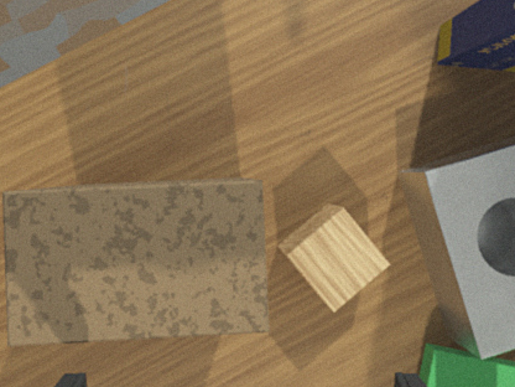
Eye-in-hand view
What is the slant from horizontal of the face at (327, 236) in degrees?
~0°
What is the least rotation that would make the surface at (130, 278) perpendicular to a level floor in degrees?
~90°
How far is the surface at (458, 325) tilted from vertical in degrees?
~0°
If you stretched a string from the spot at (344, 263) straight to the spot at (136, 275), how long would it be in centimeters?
~12.3 cm
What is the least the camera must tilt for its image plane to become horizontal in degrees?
~5°
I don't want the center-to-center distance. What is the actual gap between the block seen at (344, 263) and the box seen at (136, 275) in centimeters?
~1.8 cm
